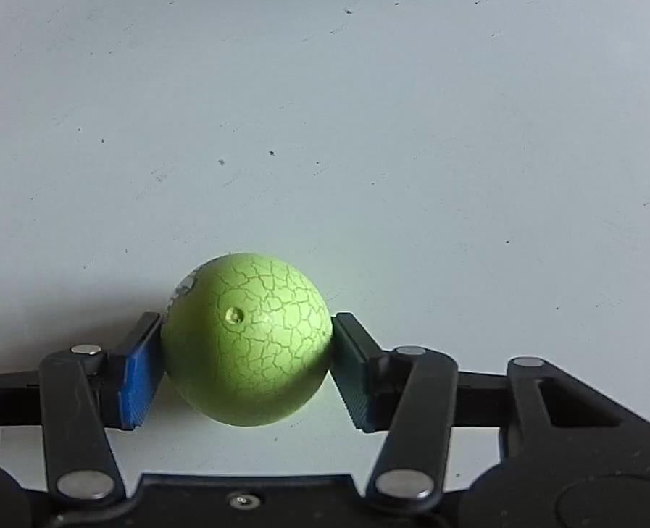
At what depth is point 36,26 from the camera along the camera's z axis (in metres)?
0.230

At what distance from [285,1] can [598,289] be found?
18.1 centimetres

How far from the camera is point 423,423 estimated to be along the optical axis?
0.252 feet

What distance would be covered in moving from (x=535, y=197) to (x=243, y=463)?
0.142m

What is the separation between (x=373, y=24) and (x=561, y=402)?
0.186 meters

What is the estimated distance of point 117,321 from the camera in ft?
0.616

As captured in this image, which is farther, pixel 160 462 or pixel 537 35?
pixel 537 35

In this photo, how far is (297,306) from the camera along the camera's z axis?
11.7cm

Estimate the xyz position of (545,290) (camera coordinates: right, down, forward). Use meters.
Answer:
(0.080, 0.011, 0.185)

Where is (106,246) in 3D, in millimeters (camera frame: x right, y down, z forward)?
(-84, -6, 196)

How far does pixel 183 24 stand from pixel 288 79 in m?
0.060

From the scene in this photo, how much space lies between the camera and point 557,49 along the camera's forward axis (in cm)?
21.2

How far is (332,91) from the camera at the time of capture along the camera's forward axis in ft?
0.690

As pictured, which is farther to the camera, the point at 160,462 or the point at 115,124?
the point at 115,124

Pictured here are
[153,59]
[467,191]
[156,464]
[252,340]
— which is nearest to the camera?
[252,340]

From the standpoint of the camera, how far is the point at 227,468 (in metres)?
0.172

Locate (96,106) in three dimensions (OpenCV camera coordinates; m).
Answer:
(-0.099, -0.068, 0.214)

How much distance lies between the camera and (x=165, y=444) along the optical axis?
0.175m

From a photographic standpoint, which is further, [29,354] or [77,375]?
[29,354]

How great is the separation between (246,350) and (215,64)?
15.1cm

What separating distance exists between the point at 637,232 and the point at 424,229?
3.50 inches

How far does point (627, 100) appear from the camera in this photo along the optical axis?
0.205 m

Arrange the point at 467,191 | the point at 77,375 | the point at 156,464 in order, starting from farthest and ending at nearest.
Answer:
the point at 467,191, the point at 156,464, the point at 77,375
